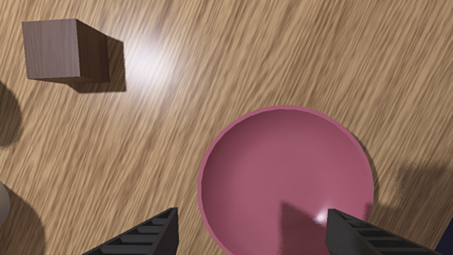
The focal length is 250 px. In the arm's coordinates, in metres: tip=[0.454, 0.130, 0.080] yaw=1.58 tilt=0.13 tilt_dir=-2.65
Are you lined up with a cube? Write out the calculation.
Cube: pixel (65, 52)
Where the gripper would land: (247, 166)
Offset right in the picture: about -0.126 m
Offset up in the picture: about 0.084 m
Picture right, in the arm's axes = (cos(yaw), sin(yaw)) = (cos(1.58), sin(1.58)) = (-0.009, 1.000)
Picture up, in the arm's axes = (-sin(yaw), cos(yaw)) = (-1.000, -0.009)
Move = offset right * picture right + offset up * picture up = -0.126 * (-0.009, 1.000) + 0.084 * (-1.000, -0.009) = (-0.083, -0.127) m
New position = tip + move = (0.454, 0.130) + (-0.083, -0.127) = (0.371, 0.003) m
Length of the move = sqrt((-0.083)^2 + (-0.127)^2) = 0.152 m
Lined up (within 0.02 m)? 0.152 >= 0.02, so no
